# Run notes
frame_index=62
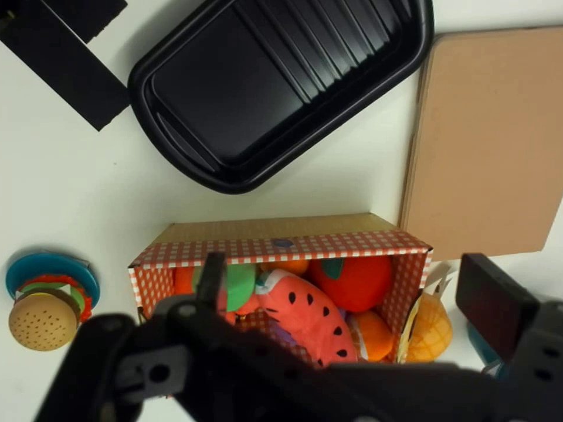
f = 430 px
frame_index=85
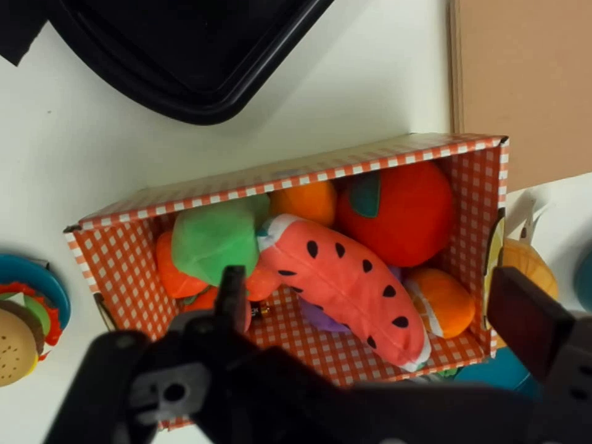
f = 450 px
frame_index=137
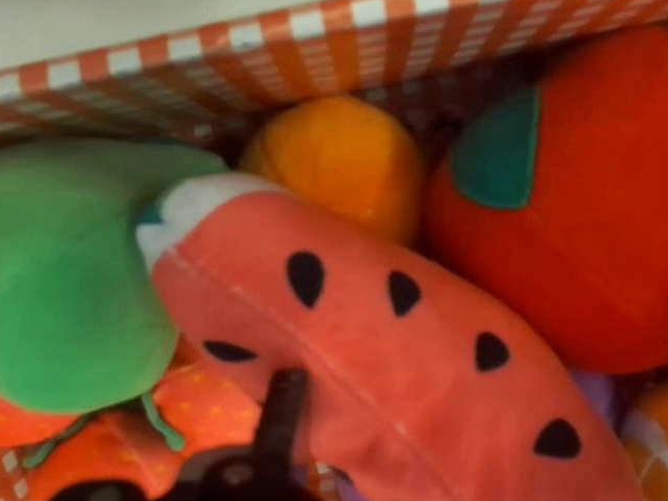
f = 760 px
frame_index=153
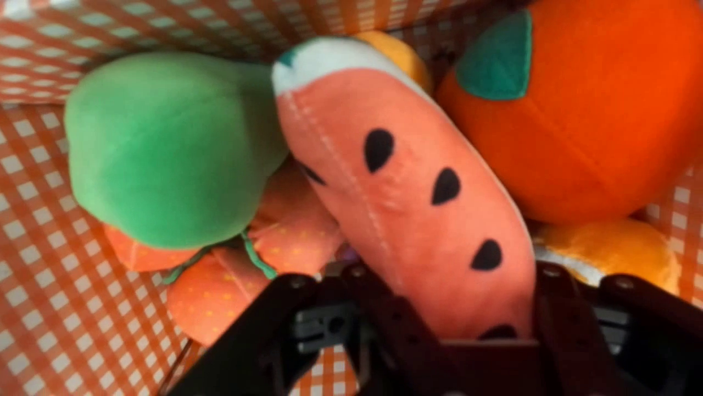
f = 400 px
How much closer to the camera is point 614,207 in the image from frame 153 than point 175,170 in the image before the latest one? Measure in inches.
2.3
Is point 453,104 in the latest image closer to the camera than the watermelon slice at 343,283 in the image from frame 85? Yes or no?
Yes
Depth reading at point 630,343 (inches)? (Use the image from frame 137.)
6.5
